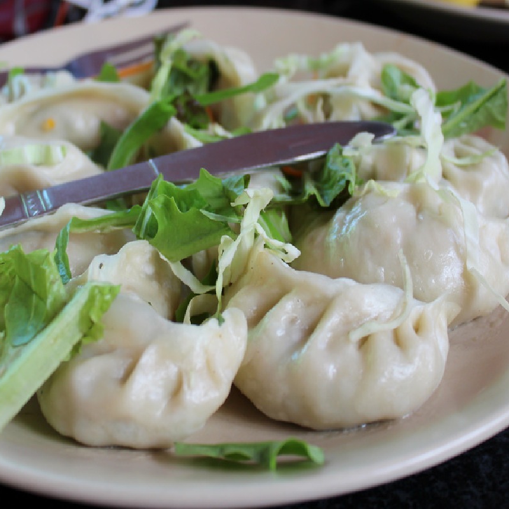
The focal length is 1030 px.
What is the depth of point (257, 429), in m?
0.271
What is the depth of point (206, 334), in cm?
26.1
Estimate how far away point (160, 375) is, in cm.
25.9
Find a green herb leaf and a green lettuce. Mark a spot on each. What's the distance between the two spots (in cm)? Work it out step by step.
Green herb leaf: pixel (255, 451), depth: about 24.7 cm
Green lettuce: pixel (33, 362), depth: about 25.4 cm
Gap in the image plane: about 5.8 cm
Depth gap = 25.4 - 24.7 = 0.7 cm
Total distance = sqrt(gap in the image plane^2 + depth gap^2) = sqrt(5.8^2 + 0.7^2) = 5.8 cm
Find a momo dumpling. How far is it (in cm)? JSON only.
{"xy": [420, 243], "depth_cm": 29.3}
